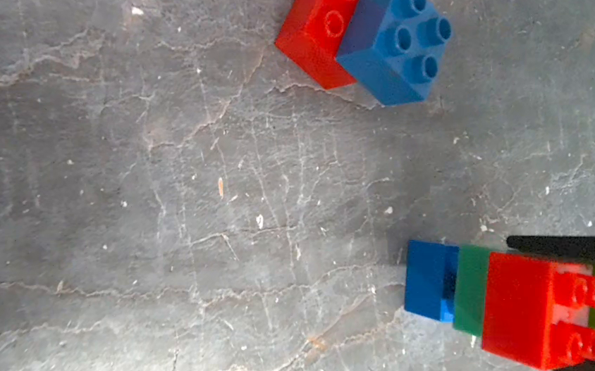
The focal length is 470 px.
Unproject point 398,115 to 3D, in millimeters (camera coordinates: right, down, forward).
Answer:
(45, -32, 235)

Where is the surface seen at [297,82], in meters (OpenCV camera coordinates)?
(-0.001, -0.040, 0.197)

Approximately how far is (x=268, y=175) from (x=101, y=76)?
7.4 centimetres

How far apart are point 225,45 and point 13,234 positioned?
98 millimetres

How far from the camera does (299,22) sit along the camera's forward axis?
0.18 metres

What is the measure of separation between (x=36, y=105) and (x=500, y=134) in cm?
24.2

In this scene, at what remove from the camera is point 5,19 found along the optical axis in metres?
0.13

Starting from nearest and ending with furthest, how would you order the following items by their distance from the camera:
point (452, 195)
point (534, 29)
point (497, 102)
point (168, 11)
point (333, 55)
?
point (168, 11) < point (333, 55) < point (452, 195) < point (497, 102) < point (534, 29)

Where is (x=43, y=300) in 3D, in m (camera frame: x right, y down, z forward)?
(-0.079, 0.034, 0.135)

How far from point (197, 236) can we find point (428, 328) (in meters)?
0.13

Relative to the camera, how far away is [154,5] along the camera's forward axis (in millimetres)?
157

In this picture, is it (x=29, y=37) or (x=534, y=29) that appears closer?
(x=29, y=37)

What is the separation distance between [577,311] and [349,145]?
9.5 centimetres

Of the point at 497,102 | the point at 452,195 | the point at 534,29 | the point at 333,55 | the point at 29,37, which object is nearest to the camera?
the point at 29,37

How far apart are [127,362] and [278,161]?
90mm

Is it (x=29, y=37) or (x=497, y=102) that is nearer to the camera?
(x=29, y=37)

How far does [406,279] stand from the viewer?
0.24m

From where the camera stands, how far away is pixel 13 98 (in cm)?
12.8

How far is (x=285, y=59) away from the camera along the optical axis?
193 mm

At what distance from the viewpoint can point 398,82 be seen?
0.18 metres

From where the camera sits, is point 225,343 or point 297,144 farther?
point 297,144

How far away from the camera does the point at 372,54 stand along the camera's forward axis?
17.4 centimetres

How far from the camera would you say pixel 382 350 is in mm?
229
